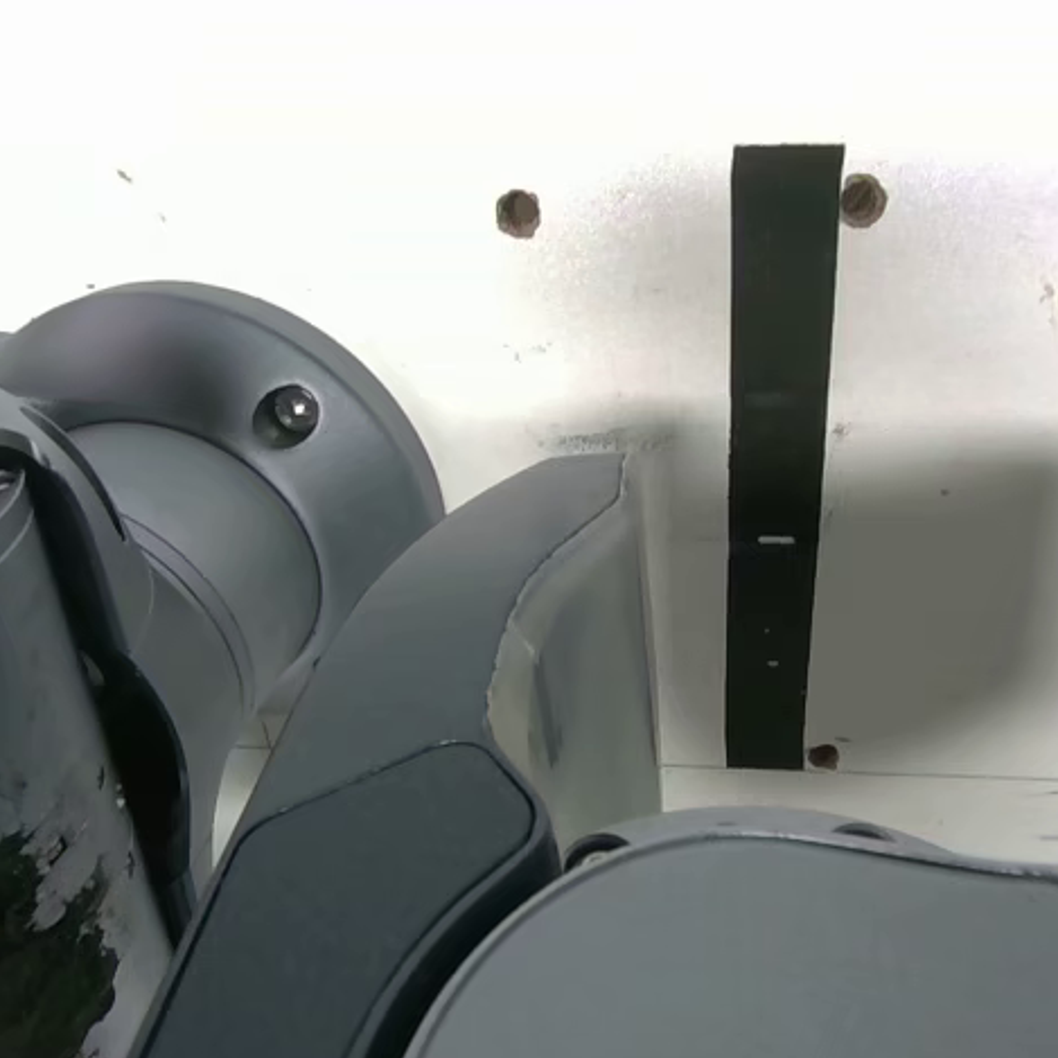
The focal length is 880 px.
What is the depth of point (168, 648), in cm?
13.4
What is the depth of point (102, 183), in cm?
17.0
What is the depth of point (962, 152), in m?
0.156
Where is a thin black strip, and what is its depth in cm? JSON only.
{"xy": [783, 186], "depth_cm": 16.1}
